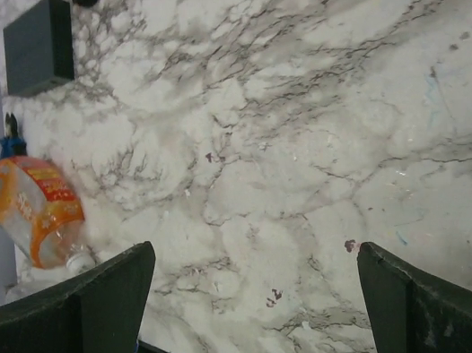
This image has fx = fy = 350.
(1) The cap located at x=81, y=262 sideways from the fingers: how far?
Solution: 23.2 cm to the left
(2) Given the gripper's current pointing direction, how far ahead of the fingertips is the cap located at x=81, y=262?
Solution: 15.3 cm
